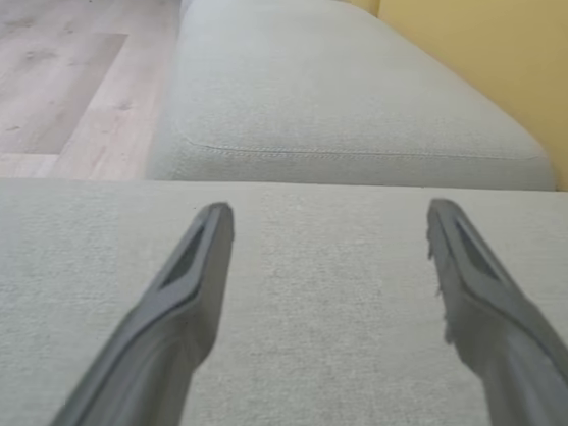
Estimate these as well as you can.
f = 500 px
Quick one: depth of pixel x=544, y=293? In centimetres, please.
32.7cm
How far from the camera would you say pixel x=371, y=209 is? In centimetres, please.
41.6cm
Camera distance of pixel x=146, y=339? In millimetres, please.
74mm
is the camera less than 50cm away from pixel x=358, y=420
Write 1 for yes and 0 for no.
1
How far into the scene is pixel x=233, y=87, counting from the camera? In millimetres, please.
699mm
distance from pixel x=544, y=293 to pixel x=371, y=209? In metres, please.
0.147m
